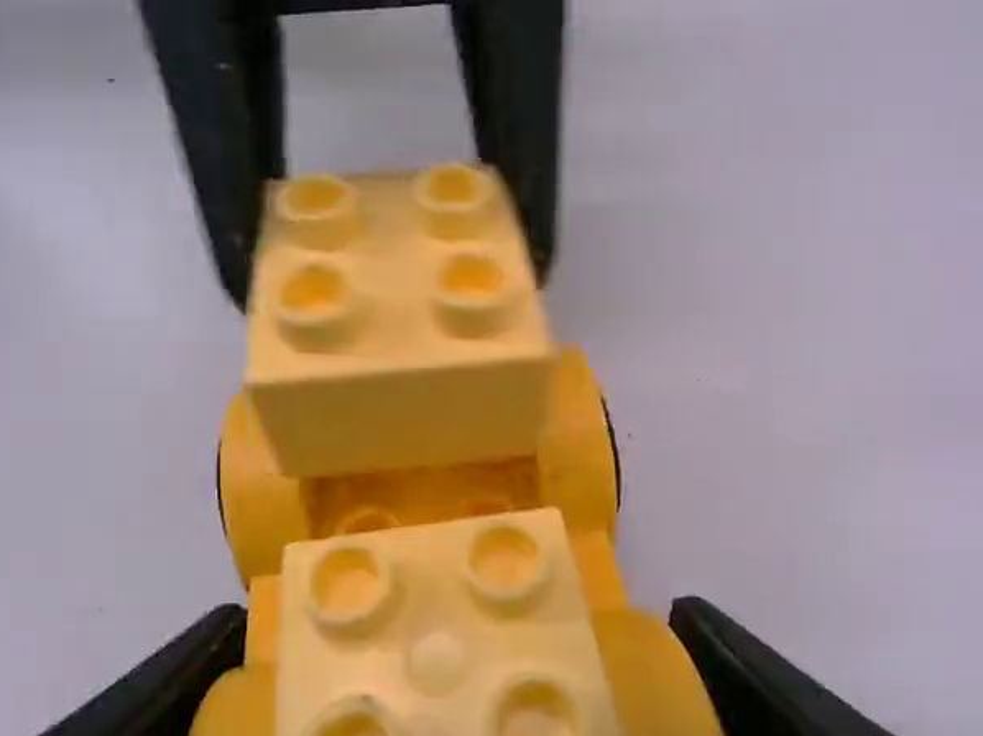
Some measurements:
The scene depth at the block at x=441, y=666 is 2.4 inches.
